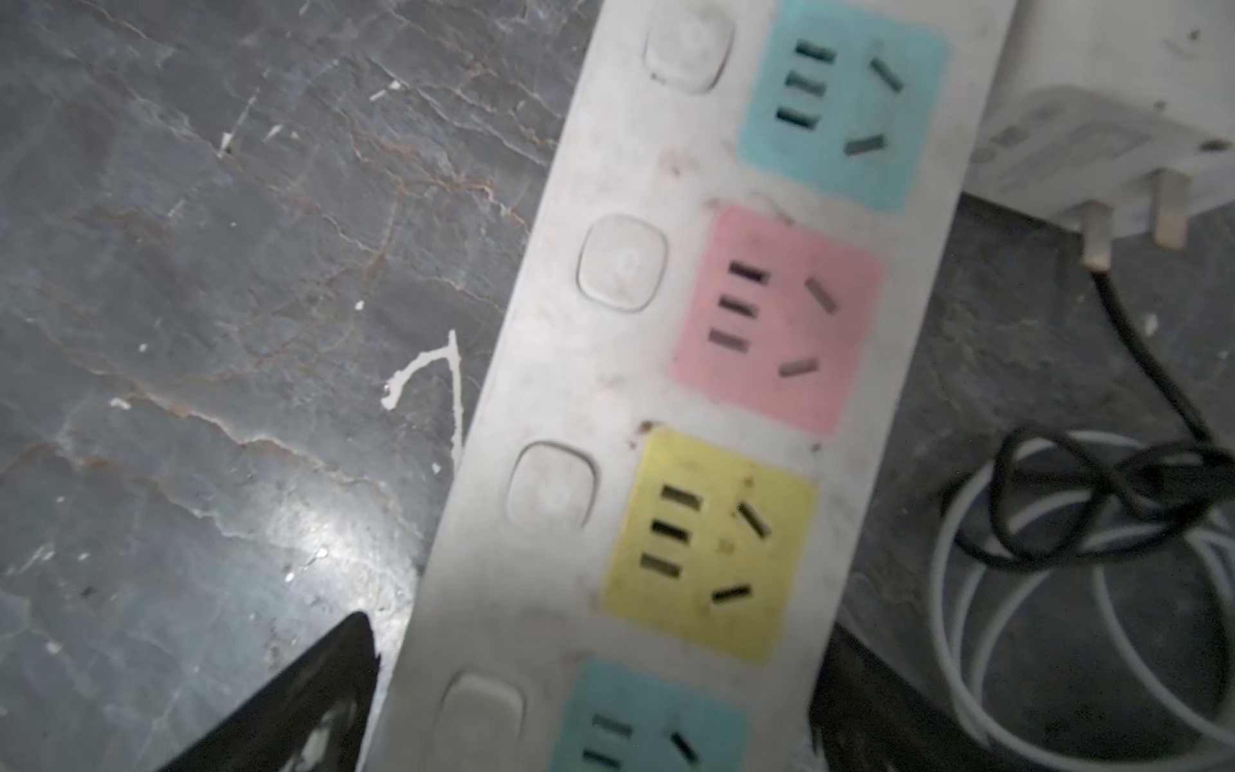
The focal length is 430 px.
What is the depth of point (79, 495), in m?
0.110
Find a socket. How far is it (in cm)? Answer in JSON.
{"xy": [851, 71], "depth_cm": 8.3}
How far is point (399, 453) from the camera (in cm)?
11.2
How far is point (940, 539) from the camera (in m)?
0.111
